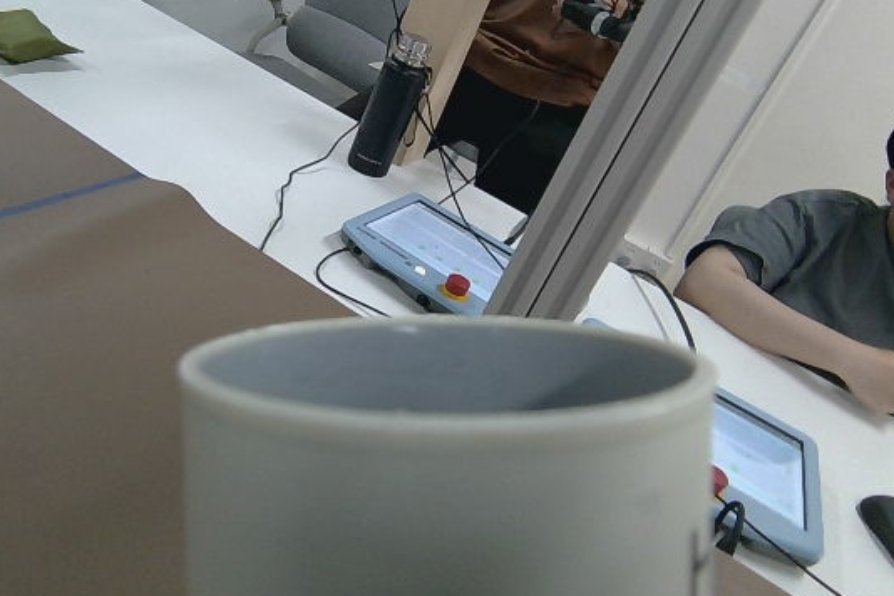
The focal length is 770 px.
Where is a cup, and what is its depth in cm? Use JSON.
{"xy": [417, 466], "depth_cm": 9.6}
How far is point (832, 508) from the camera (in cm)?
87.4
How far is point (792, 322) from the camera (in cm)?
114.2
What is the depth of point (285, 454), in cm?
10.0
